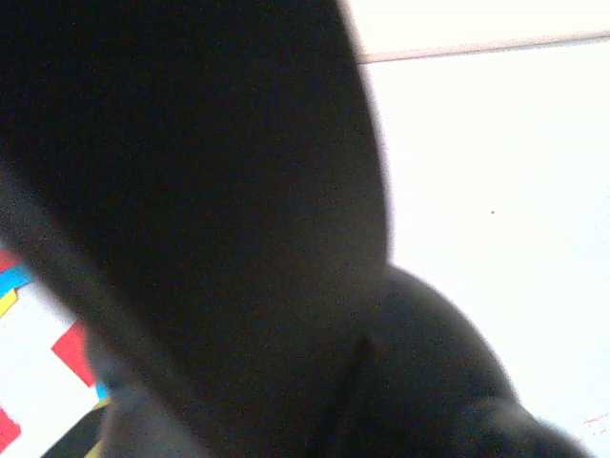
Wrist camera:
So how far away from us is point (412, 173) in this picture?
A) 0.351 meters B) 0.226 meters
A) 0.351 meters
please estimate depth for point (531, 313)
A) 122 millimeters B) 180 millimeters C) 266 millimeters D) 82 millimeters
C) 266 millimeters
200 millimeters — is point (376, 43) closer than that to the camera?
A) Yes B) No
B) No
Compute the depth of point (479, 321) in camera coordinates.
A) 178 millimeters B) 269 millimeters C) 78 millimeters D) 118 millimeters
B) 269 millimeters
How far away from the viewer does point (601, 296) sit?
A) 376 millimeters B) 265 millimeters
B) 265 millimeters
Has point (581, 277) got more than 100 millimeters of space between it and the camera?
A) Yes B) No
A) Yes
